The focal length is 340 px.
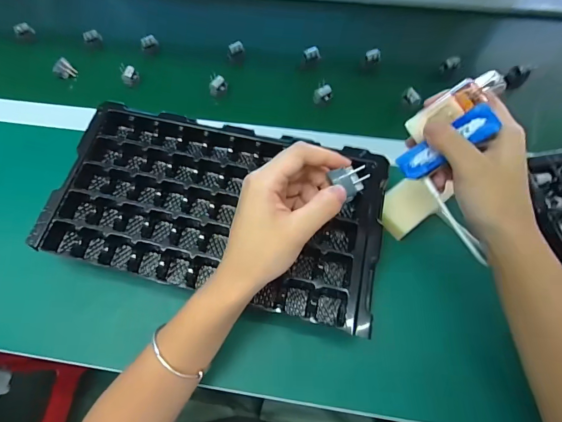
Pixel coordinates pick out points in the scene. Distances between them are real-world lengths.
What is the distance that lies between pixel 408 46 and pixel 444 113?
24.16 inches

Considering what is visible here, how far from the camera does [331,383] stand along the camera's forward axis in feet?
1.27

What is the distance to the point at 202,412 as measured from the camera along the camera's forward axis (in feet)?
1.55

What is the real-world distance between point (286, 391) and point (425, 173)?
0.884 feet

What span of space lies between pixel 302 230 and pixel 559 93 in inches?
23.61

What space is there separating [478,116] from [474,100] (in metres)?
0.02

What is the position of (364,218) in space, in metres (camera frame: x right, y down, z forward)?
(0.087, 0.009, 0.374)

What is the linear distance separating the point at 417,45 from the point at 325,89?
16.48 inches

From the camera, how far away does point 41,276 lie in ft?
1.66

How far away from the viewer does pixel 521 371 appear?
0.34 meters

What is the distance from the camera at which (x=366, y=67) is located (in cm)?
55.4

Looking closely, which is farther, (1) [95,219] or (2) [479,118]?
(1) [95,219]

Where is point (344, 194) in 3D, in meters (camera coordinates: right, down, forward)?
(0.048, -0.013, 0.271)

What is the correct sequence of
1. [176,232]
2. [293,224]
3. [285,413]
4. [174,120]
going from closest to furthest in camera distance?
[293,224], [176,232], [174,120], [285,413]

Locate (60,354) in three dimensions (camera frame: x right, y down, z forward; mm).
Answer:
(-361, 233, 527)

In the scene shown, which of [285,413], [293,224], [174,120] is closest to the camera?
[293,224]

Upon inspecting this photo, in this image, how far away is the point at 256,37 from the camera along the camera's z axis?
900 millimetres

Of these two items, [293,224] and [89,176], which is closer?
[293,224]

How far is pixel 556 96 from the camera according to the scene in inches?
24.08

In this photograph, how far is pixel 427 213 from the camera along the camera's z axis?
1.309 ft

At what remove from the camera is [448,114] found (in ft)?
0.96

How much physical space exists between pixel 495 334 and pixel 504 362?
0.03 m

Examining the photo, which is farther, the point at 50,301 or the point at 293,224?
the point at 50,301
